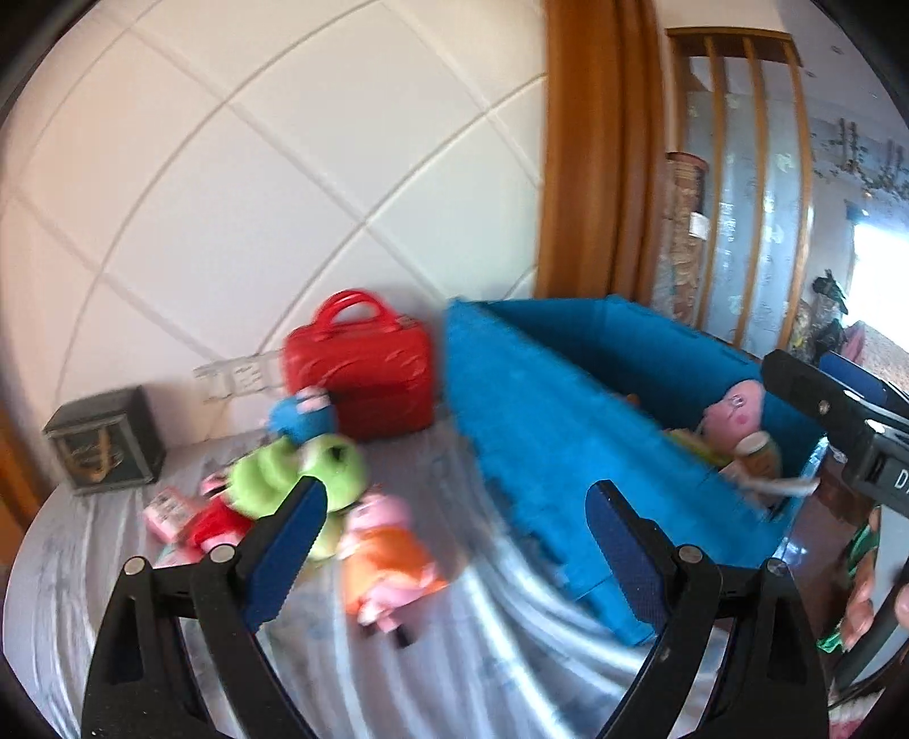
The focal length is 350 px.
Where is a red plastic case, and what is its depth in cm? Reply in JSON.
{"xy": [374, 365], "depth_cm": 62.2}
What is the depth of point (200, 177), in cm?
44.5
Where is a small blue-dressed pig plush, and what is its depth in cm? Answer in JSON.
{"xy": [301, 416], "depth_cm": 49.5}
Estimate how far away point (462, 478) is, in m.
0.60
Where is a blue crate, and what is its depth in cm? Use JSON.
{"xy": [541, 378], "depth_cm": 36.1}
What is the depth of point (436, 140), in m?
0.64
